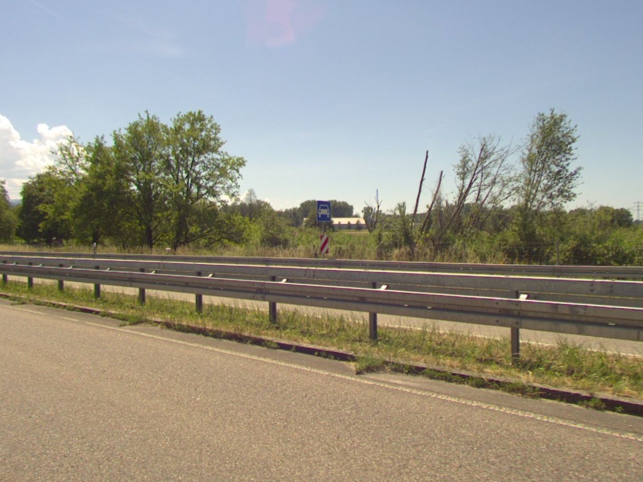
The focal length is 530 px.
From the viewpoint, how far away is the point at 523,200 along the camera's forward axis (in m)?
27.4

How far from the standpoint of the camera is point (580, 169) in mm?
27288

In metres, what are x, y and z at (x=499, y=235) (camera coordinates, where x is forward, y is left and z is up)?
(27.07, -9.06, 0.29)

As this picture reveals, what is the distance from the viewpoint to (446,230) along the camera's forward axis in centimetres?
2884

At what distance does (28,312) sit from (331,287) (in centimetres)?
689

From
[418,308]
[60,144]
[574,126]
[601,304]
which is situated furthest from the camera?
[60,144]

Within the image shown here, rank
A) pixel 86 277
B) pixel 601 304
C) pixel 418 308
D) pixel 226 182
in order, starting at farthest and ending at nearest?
pixel 226 182
pixel 86 277
pixel 418 308
pixel 601 304

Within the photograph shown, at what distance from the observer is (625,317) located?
514 cm

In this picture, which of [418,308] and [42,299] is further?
[42,299]

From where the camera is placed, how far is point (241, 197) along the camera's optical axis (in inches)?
1907

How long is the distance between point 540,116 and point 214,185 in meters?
29.6

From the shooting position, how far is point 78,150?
54.0 m

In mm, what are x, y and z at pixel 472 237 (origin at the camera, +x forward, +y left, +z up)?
(29947, -8520, 213)

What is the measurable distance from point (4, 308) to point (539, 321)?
1113cm

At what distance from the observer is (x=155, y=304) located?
37.6 ft

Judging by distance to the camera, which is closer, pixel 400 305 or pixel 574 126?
pixel 400 305

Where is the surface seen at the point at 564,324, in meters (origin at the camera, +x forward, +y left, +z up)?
(5.38, -2.45, -0.82)

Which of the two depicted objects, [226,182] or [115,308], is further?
[226,182]

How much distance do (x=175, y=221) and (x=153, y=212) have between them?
157 inches

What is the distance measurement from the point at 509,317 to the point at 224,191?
43.5 metres

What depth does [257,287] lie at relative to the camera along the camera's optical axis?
8442 mm

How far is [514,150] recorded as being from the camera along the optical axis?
98.9 ft

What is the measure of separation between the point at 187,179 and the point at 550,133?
2924cm
